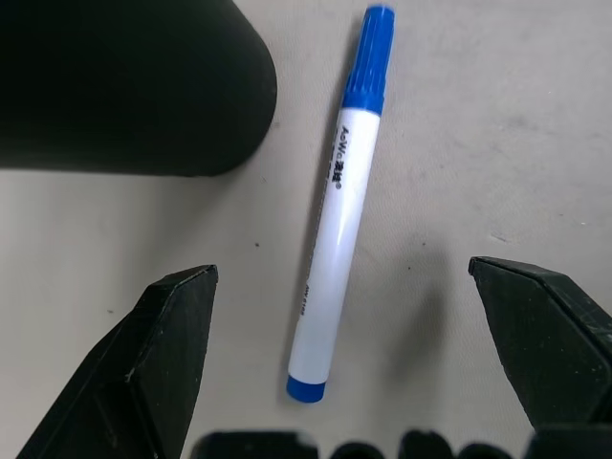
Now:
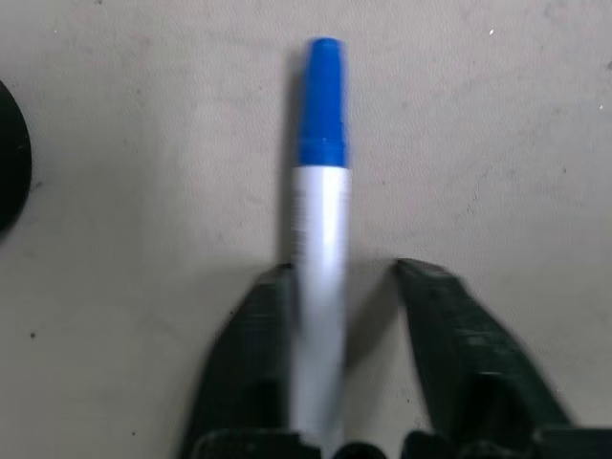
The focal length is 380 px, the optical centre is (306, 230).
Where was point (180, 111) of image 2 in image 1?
[402, 74]
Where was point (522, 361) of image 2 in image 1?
on the gripper
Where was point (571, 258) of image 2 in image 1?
out of view
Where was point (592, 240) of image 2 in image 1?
out of view
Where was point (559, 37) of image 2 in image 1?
out of view
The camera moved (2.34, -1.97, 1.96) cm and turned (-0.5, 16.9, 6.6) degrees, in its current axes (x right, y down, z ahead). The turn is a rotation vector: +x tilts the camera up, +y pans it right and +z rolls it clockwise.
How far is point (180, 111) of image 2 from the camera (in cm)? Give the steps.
Match in image 1: (402, 74)
Lens distortion: small
With the camera's turn undone = (402, 74) rotated by (0.5, -16.9, -6.6) degrees = (270, 70)
Disparity in x = 270 - 180 = 90 px
Pixels from centre = 270 - 306 = -36 px
Depth = (focal length · move right - pixels from centre · move ahead) / disparity = (380 · 2.34 - (-36) · 1.96) / 90 = (889.2 - (-70.56)) / 90 = 959.76 / 90 = 10.7 cm
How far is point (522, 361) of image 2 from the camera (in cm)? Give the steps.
Match in image 1: it moves with the camera, so can't triangulate
Depth ≈ 6.8 cm
